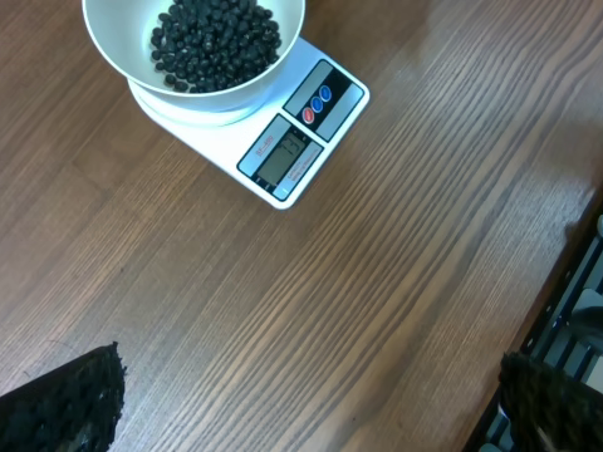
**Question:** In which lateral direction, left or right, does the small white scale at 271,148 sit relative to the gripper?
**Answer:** left

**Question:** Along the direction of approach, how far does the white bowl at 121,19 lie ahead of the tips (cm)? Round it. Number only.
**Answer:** 31

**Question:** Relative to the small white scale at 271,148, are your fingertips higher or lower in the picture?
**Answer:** lower

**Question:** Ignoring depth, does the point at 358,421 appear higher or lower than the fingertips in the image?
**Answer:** lower

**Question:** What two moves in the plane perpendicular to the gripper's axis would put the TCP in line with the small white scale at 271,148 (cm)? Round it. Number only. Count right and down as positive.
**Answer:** (-5, 3)

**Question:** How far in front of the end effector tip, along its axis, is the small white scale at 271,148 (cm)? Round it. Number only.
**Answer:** 30

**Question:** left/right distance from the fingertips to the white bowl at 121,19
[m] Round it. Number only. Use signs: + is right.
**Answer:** -0.17

